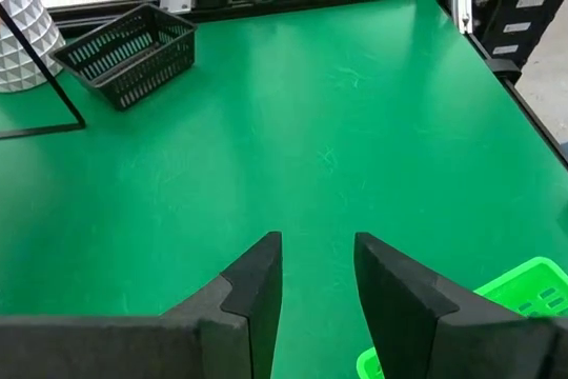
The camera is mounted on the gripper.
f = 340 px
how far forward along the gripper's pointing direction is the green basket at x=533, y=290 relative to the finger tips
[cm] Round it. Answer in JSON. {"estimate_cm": 10}
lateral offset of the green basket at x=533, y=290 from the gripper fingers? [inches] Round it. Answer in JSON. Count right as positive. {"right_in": 6}
